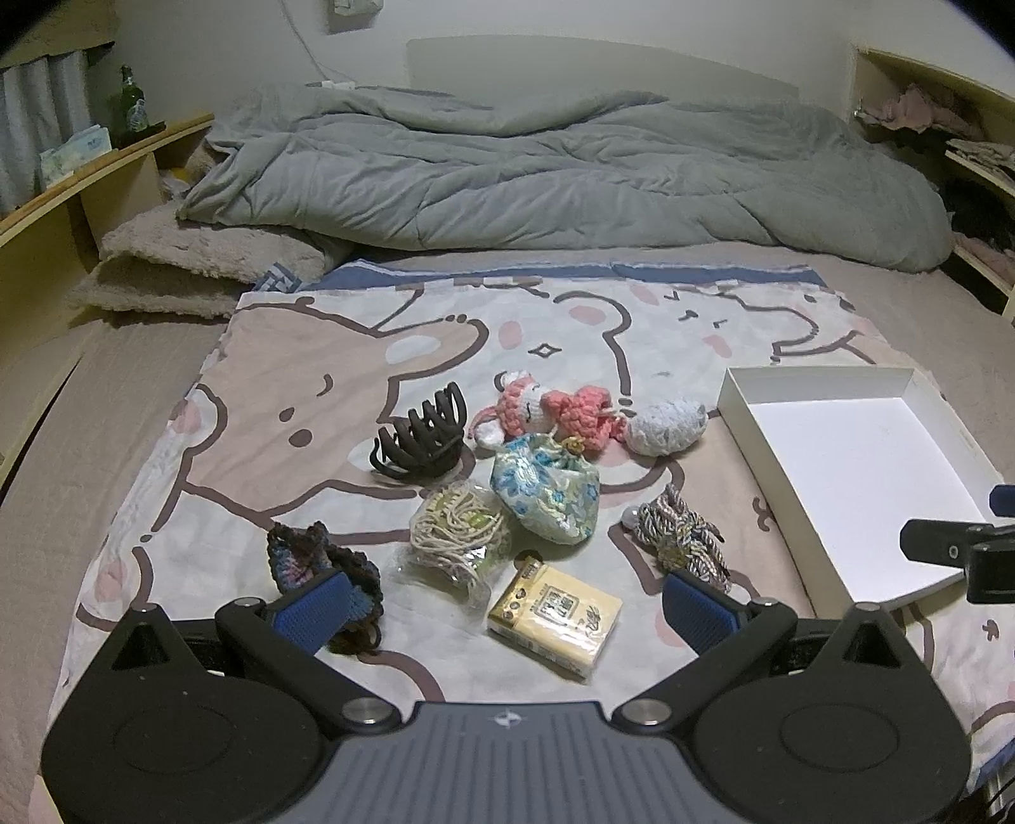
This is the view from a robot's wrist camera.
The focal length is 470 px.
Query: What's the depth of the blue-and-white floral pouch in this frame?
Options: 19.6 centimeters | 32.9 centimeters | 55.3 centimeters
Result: 32.9 centimeters
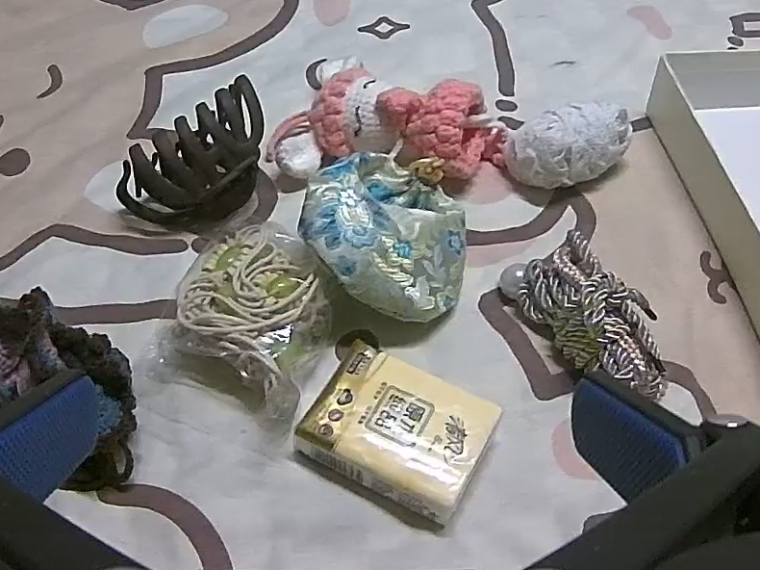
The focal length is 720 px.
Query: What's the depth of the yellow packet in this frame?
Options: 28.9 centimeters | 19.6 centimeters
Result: 28.9 centimeters
